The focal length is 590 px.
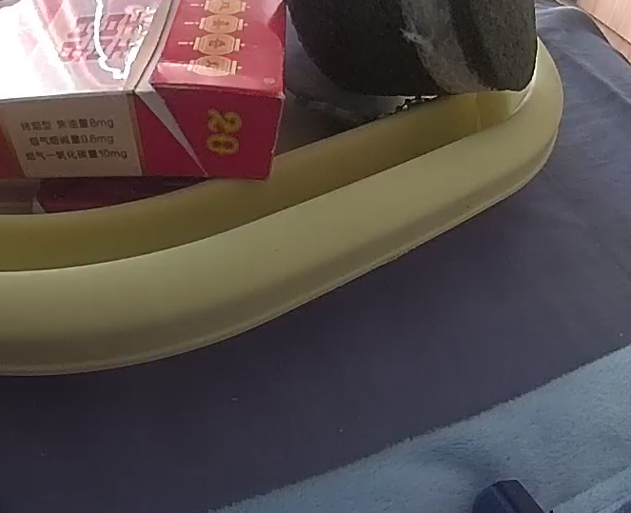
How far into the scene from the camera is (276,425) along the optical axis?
4.92 inches

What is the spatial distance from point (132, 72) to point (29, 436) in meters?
0.08

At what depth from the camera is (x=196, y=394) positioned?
5.00 inches

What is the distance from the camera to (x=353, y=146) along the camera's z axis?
13.0cm

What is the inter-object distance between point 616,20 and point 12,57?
6.243 feet

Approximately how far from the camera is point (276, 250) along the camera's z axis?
99 millimetres

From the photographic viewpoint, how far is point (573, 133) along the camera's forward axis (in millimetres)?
227

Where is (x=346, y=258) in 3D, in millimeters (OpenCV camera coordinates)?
(6, 0, 108)

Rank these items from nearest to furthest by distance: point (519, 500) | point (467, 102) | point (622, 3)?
point (519, 500) → point (467, 102) → point (622, 3)

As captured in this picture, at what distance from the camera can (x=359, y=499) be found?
111 mm

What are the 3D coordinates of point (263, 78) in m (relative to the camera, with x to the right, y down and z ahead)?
(-0.009, -0.034, 0.108)

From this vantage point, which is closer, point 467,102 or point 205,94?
point 205,94

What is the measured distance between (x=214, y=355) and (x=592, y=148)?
17.9 cm

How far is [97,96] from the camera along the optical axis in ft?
0.34

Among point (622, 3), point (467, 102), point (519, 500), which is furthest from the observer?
point (622, 3)

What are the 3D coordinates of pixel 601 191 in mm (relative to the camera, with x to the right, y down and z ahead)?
(110, -27, 206)

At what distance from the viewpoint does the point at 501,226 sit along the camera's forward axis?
18.1cm

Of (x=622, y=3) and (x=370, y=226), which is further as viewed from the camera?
(x=622, y=3)

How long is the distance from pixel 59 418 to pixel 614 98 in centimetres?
27.0

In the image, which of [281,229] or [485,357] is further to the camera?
[485,357]

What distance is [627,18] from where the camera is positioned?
4.978 feet

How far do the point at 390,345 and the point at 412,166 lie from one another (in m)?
0.05

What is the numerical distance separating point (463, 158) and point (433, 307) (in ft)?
0.14
